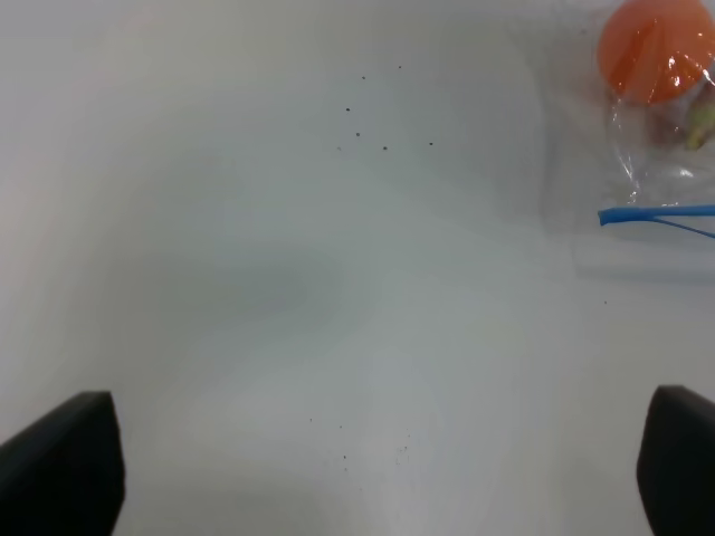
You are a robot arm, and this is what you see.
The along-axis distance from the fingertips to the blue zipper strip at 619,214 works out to 0.327 m.
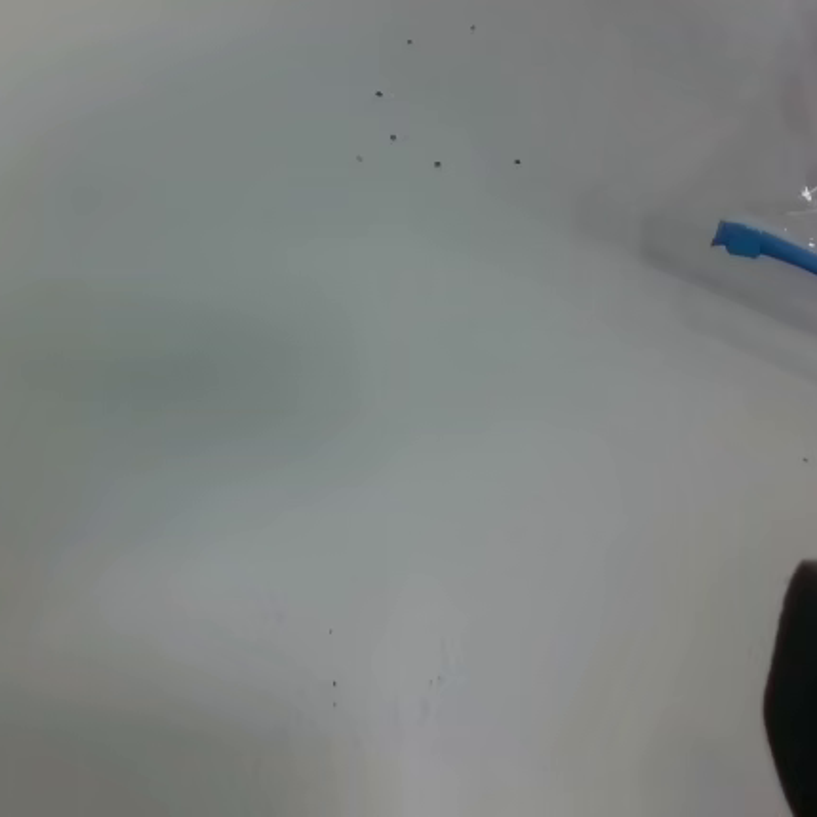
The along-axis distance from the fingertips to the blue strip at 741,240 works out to 0.340 m.
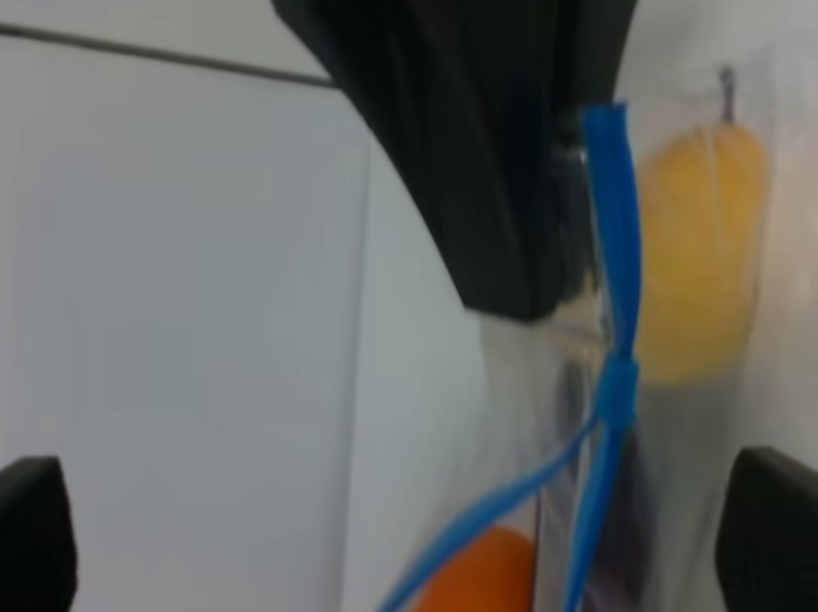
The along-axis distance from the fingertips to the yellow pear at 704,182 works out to 0.164 m.
